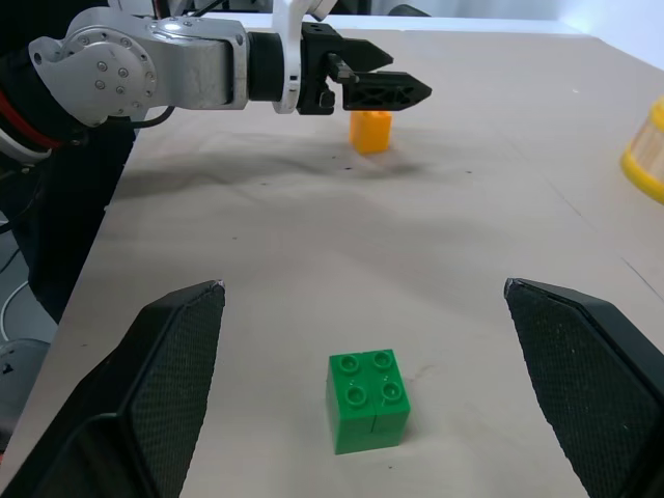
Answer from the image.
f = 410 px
40 centimetres: is point (349, 361) farther than that from the camera? No.
Which object, point (396, 388) or point (107, 246), has more distance to the camera? Point (107, 246).
Which is closer: point (97, 278), point (353, 434)? Point (353, 434).
Need depth of point (448, 307) from the camera. Roughly 25 centimetres.
Determine whether point (504, 451) is located at a distance greater than 10 centimetres from the camera. Yes.
